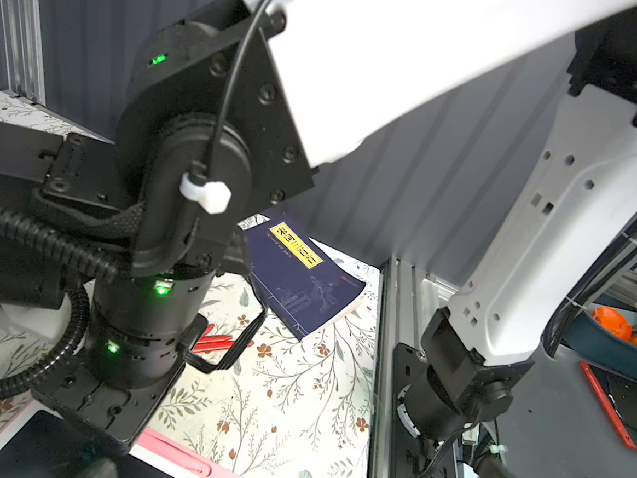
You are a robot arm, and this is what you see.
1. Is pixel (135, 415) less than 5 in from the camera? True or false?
false
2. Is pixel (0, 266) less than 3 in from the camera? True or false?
false
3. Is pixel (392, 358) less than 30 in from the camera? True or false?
true
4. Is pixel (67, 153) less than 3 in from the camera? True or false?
false
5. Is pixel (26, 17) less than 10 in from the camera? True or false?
false
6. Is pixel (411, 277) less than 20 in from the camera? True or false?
false
